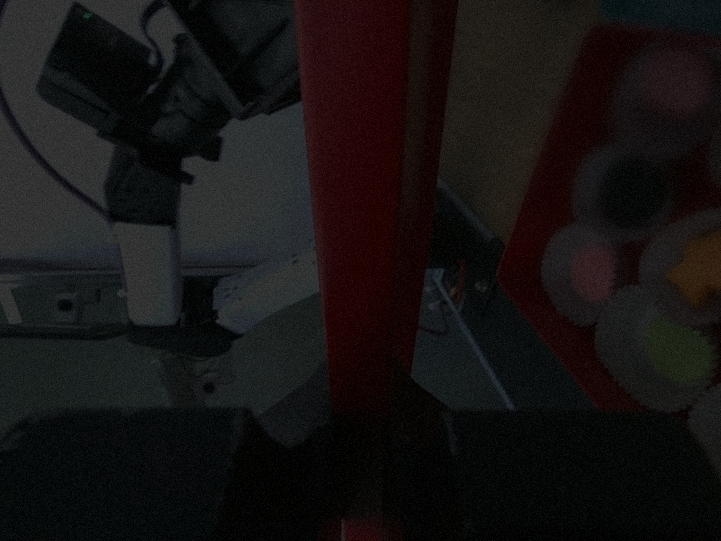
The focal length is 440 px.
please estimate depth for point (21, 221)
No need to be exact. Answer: Estimated at 0.71m.
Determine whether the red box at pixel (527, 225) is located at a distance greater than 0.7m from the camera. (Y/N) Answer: N.
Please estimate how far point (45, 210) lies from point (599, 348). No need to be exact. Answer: That's roughly 0.81m.
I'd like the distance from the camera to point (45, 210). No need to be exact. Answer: Roughly 0.71m from the viewpoint.
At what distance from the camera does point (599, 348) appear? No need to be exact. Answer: 0.31m or so.
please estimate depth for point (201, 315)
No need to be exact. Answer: About 0.54m from the camera.
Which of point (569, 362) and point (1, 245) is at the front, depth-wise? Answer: The nearer one is point (569, 362).
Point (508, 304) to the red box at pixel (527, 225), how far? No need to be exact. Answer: That's roughly 0.16m.
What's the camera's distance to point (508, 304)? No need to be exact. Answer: Close to 0.50m.
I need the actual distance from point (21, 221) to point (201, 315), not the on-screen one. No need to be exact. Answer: Straight line: 0.42m.
